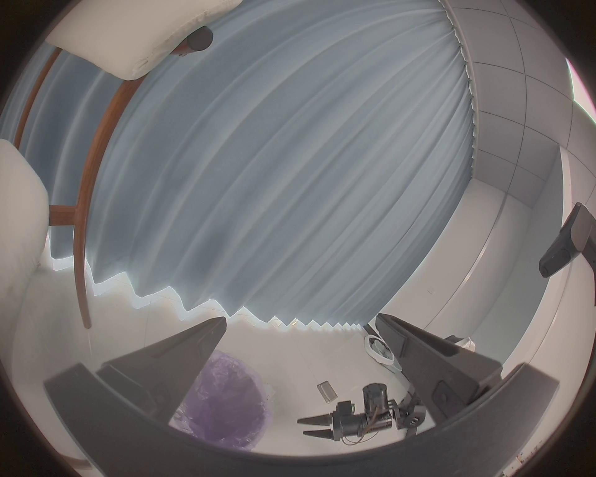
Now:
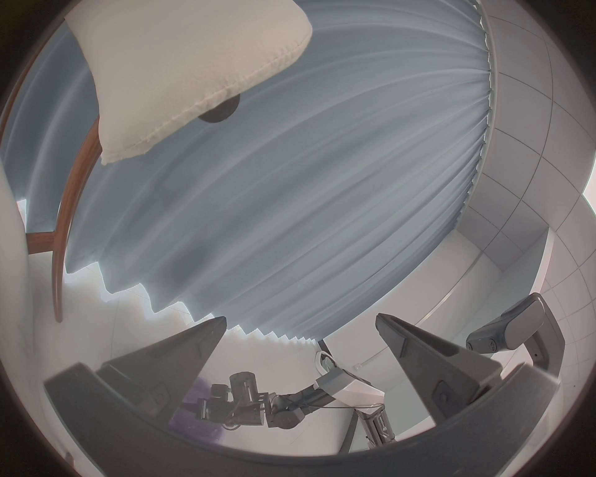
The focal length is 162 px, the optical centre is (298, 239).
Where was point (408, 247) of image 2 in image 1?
[430, 201]
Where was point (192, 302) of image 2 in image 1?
[224, 297]
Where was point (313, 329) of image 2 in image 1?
[354, 312]
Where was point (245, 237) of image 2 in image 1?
[257, 207]
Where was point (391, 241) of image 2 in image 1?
[409, 195]
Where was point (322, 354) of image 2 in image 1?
[370, 338]
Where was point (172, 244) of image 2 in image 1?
[191, 235]
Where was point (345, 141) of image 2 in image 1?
[325, 98]
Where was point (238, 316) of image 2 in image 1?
[272, 306]
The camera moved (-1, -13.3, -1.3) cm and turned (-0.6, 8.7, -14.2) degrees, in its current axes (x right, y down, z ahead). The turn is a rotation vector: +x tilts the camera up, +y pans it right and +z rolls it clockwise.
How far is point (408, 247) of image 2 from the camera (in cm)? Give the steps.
Same point in image 1: (430, 201)
Lens distortion: too large to triangulate
Estimated depth: about 118.6 cm
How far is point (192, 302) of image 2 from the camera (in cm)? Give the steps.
Same point in image 1: (224, 297)
Lens distortion: too large to triangulate
Estimated depth: about 66.4 cm
